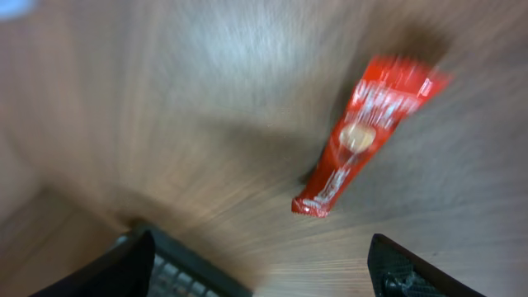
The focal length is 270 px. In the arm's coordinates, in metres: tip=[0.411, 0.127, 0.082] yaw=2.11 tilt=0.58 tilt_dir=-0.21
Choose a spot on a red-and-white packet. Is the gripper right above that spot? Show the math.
Red-and-white packet: at (400, 82)
Spot straight below the gripper: (329, 98)
Offset right in the picture ≈ 0.031 m
Offset up in the picture ≈ 0.025 m
Picture right, in the arm's axes = (cos(yaw), sin(yaw)) = (cos(2.11), sin(2.11)) = (-0.513, 0.858)
Picture up, in the arm's axes = (-sin(yaw), cos(yaw)) = (-0.858, -0.513)
Move = offset right × picture right + offset up × picture up = 0.031 × (-0.513, 0.858) + 0.025 × (-0.858, -0.513) = (-0.037, 0.014) m
New position = tip + move = (0.411, 0.127) + (-0.037, 0.014) = (0.374, 0.141) m
Length of the move = √((-0.037)² + 0.014²) = 0.040 m
Lined up (within 0.02 m)? 0.040 ≥ 0.02, so no
